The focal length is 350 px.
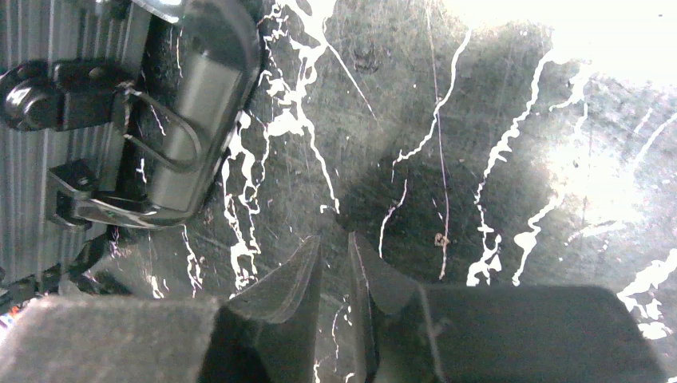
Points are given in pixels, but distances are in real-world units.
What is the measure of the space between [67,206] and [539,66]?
22.7 cm

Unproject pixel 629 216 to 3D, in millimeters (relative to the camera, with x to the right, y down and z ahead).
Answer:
(99, 7, 116)

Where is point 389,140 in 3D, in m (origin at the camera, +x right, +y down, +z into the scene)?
(0.021, -0.022, 0.142)

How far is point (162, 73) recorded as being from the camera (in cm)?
18.1

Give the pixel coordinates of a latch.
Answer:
[72,88]

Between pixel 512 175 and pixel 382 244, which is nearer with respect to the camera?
pixel 512 175

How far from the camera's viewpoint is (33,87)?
0.14 meters

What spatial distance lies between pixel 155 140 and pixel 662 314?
0.810 ft

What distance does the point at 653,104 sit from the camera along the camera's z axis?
0.339 feet

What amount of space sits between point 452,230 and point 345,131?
0.06 m

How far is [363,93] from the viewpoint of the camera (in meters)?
0.14

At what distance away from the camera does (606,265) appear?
124 mm

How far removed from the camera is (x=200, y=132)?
16.3cm

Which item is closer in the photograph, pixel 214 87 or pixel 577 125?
pixel 577 125

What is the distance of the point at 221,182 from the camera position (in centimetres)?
19.1

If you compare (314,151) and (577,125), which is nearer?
(577,125)

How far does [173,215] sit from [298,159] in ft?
0.27

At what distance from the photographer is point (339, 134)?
0.494 feet
